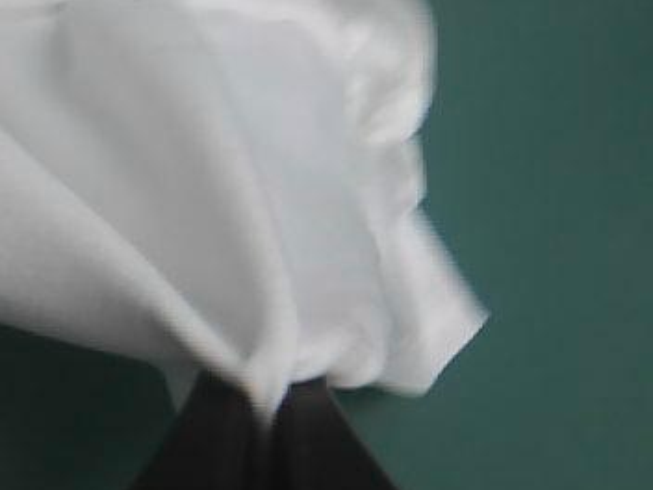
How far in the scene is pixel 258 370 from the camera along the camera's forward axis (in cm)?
11.6

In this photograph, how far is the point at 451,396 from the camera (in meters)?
0.443

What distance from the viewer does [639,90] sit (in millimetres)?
523

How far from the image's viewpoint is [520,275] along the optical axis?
47.5 cm

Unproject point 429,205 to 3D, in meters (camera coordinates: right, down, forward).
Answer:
(0.052, -0.020, 0.468)

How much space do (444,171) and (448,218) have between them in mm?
25

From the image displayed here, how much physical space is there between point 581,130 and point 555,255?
7.3cm

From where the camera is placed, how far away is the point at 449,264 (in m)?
0.460

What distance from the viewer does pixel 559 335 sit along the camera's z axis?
1.556 ft

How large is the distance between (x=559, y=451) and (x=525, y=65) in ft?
0.661

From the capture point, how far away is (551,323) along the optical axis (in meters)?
0.475

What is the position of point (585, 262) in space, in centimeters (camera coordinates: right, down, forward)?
(13.3, 0.9, 49.0)

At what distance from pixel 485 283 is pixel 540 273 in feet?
0.108

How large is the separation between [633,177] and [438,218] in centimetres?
11.8

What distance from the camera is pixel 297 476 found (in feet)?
0.300

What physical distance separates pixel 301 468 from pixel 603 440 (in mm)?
408

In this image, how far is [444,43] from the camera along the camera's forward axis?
0.491 m

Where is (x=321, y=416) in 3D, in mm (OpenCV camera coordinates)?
(-1, 19, 104)
